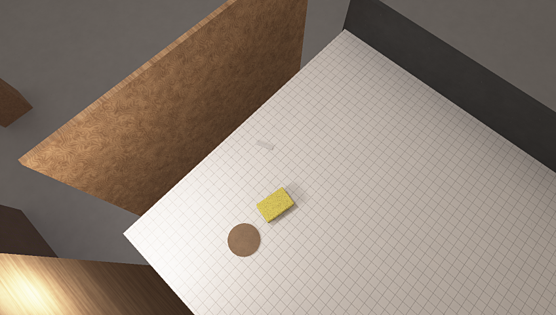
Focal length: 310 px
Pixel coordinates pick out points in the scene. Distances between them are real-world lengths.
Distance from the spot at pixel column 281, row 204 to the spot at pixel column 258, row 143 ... 0.236 meters
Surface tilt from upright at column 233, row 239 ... 90 degrees
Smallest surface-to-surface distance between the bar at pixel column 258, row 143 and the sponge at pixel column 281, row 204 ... 0.144 meters
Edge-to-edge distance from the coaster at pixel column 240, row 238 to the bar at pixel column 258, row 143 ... 0.264 meters
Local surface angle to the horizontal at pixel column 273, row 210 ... 0 degrees
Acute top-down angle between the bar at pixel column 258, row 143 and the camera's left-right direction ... 22 degrees
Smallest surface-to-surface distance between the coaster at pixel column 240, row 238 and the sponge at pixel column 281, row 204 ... 0.039 meters
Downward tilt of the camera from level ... 69 degrees
